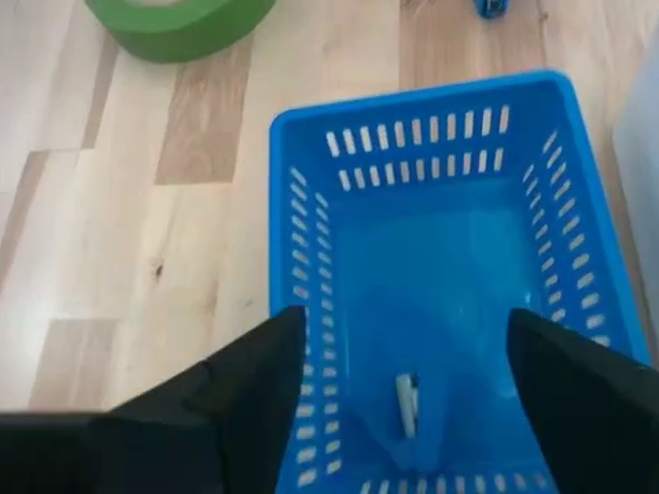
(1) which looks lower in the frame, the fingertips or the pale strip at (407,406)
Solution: the pale strip at (407,406)
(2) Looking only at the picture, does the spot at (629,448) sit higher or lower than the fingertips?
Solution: lower
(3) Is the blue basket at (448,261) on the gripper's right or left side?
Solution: right
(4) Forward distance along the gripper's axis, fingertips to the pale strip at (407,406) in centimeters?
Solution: 4.2 cm
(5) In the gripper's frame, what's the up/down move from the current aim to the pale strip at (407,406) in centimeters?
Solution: down by 6.0 cm
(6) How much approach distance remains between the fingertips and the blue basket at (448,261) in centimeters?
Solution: 9.0 cm
